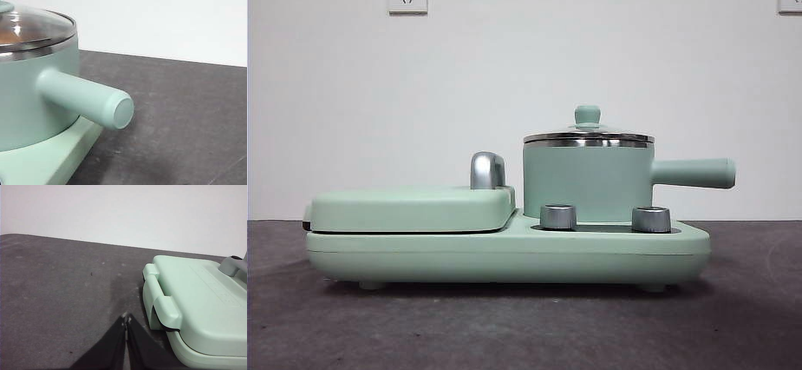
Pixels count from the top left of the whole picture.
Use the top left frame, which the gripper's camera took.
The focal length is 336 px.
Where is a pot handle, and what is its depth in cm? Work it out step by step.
Location: (85, 98)
Opposite edges: (80, 115), (90, 81)
Apparent span = √((90 − 80)² + (115 − 81)²) = 35 px
True span ≈ 2.9 cm
Distance = focal length × true span ÷ apparent span = 336 × 2.9 ÷ 35 = 27.8 cm
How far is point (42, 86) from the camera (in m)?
0.284
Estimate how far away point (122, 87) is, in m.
0.578
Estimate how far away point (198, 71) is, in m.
0.679
